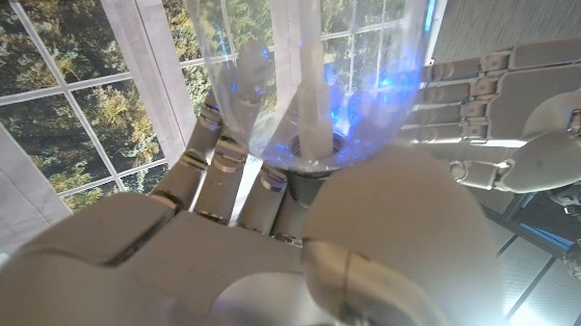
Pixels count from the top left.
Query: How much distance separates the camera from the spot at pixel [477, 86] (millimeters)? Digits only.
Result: 248
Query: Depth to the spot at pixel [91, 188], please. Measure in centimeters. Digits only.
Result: 51.8
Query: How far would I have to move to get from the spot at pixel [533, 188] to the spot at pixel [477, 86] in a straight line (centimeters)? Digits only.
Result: 10.0
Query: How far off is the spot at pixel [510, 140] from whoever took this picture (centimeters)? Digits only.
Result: 23.2
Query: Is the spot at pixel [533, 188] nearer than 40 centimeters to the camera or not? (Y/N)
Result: Y.
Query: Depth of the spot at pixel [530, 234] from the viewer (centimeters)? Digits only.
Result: 152.7
